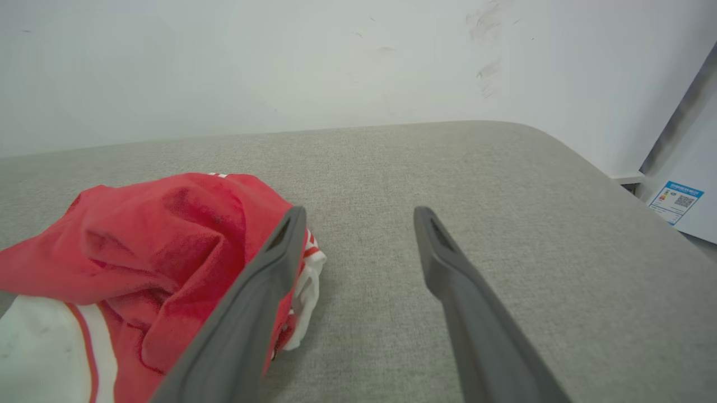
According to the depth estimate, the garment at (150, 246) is 11.6 centimeters from the camera.
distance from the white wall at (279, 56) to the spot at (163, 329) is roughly 50.7 centimeters
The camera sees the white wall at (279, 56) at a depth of 50.4 centimeters.
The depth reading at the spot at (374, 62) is 52.0 centimeters.
